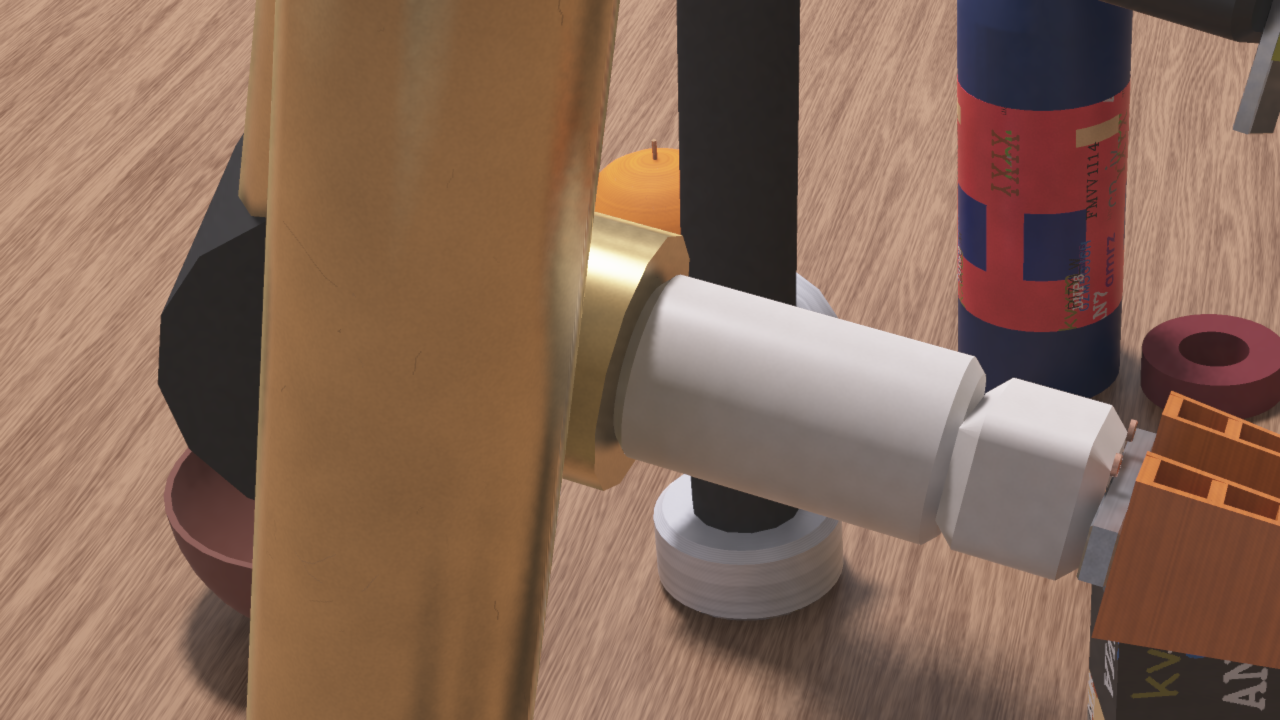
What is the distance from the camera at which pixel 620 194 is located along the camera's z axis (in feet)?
3.784

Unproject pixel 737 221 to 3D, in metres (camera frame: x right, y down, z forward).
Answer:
(0.037, -0.052, 0.881)

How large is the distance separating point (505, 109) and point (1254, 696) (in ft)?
1.151

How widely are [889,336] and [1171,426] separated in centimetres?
6.6

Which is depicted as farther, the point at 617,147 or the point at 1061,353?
the point at 617,147

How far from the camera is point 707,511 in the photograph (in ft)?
3.147

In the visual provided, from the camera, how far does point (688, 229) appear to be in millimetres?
896

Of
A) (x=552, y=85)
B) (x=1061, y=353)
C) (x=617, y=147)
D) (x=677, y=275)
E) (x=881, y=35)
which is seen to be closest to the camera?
(x=552, y=85)

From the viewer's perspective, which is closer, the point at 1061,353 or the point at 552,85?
the point at 552,85

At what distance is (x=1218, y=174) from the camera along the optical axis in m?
1.279

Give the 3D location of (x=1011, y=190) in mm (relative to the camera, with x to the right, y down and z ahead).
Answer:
(164, -75, 1037)

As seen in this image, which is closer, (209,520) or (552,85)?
(552,85)

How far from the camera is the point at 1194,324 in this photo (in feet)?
3.627

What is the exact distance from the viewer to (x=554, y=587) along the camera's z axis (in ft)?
3.259

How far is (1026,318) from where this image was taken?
1066 millimetres

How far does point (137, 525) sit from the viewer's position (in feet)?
3.468

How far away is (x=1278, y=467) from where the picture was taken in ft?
1.682

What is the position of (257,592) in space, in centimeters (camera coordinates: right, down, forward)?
(-7.7, 4.7, 47.2)

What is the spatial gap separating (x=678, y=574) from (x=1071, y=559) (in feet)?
1.585

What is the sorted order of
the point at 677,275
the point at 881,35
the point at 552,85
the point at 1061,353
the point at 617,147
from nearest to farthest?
1. the point at 552,85
2. the point at 677,275
3. the point at 1061,353
4. the point at 617,147
5. the point at 881,35

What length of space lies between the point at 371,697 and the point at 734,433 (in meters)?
0.100

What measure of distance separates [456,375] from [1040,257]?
2.177ft

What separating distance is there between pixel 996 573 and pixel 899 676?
0.080 metres
